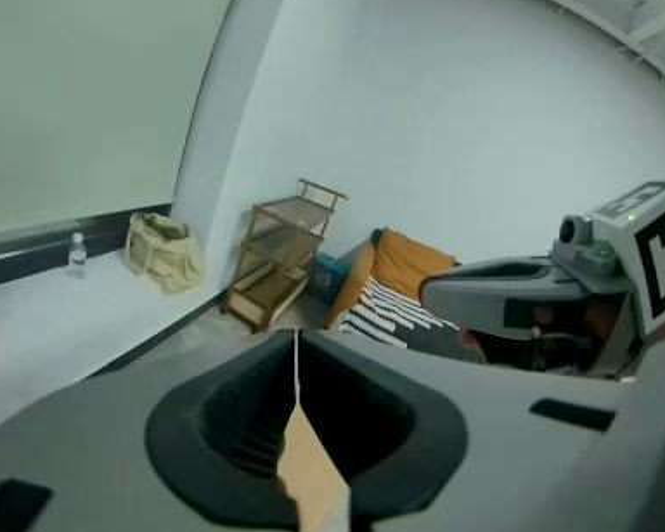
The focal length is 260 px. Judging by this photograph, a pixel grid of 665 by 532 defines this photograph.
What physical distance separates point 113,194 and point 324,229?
56.09 inches

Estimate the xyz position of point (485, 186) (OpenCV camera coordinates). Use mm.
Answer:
(1110, -523, 1711)

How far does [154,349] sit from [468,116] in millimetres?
2337

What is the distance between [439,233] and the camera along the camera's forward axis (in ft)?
6.168

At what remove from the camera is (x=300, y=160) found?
1.617 meters

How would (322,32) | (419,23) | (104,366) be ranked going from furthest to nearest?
(419,23) → (322,32) → (104,366)

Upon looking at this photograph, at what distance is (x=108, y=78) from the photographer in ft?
1.448

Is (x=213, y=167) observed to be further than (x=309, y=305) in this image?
No

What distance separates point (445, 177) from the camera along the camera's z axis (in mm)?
1741

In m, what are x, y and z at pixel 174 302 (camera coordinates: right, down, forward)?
(-0.681, 0.184, 1.037)

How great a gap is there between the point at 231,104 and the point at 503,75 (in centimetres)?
187.5

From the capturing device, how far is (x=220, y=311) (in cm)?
147.3

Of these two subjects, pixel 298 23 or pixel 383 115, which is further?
pixel 383 115

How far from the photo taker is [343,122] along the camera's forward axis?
1717 mm

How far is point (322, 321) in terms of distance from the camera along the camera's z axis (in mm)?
1844

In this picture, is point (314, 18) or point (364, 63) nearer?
point (314, 18)

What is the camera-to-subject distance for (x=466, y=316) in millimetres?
177

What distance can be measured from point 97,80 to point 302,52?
90.4 cm

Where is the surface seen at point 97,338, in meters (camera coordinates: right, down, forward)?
(-0.748, 0.281, 0.671)

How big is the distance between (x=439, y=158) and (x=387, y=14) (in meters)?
1.153

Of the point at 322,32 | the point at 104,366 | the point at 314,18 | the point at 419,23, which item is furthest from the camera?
the point at 419,23

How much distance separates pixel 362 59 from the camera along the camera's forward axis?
152.6cm

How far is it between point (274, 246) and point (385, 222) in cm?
88.7
